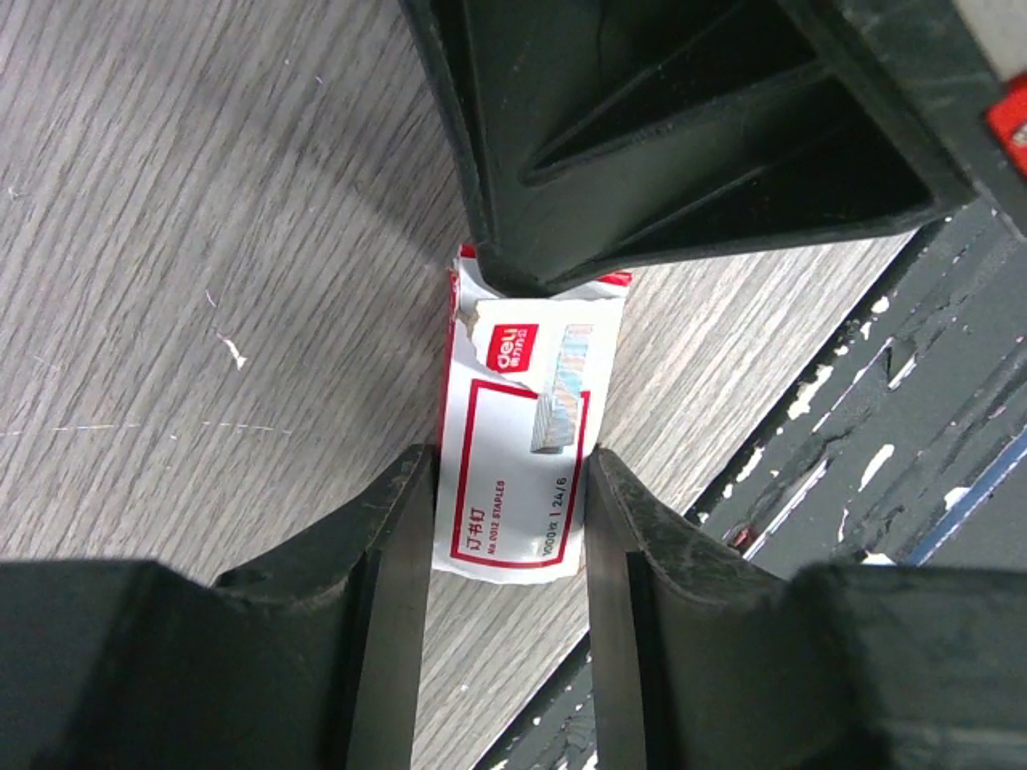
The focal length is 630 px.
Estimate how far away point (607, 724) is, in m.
0.10
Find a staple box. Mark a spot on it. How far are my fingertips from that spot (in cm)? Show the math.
Where the fingertips would meet: at (504, 459), depth ≈ 14.9 cm
Staple box: at (522, 421), depth ≈ 13.0 cm
Forward = object depth − fingertip depth = 13.0 − 14.9 = -1.9 cm
Right of the fingertips ≈ 0.4 cm
Down from the fingertips ≈ -1.0 cm
Total distance = √(forward² + right² + down²) = √((-1.9)² + 0.4² + (-1.0)²) = 2.2 cm
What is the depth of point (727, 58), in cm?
6.7
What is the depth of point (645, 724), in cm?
7.0
